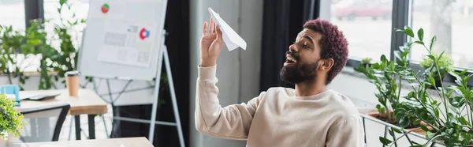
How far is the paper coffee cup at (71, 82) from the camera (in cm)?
324.0
